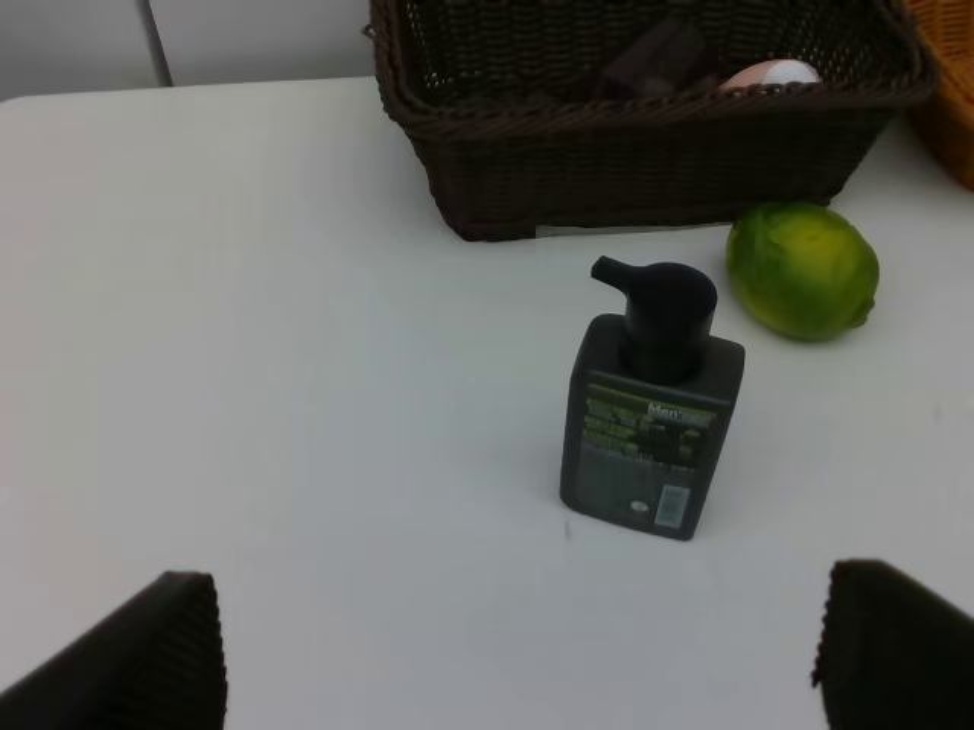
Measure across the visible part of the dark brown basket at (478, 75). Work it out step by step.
Real span ≈ 25.9 cm
Edges: (394, 120), (889, 120)
Apparent span = 889 - 394 = 495 px
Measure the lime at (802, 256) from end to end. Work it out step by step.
Real span ≈ 6.9 cm
Edges: (802, 204), (802, 338)
Apparent span = 338 - 204 = 134 px
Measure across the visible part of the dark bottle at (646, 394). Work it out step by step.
Real span ≈ 6.1 cm
Edges: (571, 380), (731, 411)
Apparent span = √((731 - 571)² + (411 - 380)²) = 163 px
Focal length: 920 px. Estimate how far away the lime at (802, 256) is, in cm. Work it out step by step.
Depth = focal length × real span / apparent span = 920 × 6.9 / 134 = 47.4 cm
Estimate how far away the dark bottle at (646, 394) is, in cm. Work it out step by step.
Depth = focal length × real span / apparent span = 920 × 6.1 / 163 = 34.4 cm
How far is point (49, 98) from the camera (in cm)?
62.1
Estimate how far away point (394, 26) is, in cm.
51.8
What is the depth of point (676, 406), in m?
0.348
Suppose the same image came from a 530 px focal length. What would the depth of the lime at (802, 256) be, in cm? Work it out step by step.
Depth = focal length × real span / apparent span = 530 × 6.9 / 134 = 27.3 cm
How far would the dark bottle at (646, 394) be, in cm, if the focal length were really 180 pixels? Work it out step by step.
Depth = focal length × real span / apparent span = 180 × 6.1 / 163 = 6.7 cm
